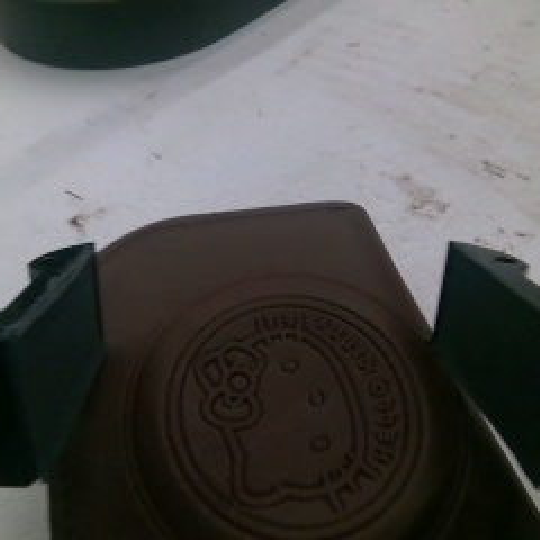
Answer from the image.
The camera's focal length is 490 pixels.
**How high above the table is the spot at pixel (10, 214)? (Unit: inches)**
approximately 0.0 inches

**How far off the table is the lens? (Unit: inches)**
approximately 4.6 inches

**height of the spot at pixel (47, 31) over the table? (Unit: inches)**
approximately 0.7 inches

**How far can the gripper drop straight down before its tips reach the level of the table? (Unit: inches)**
approximately 0.9 inches

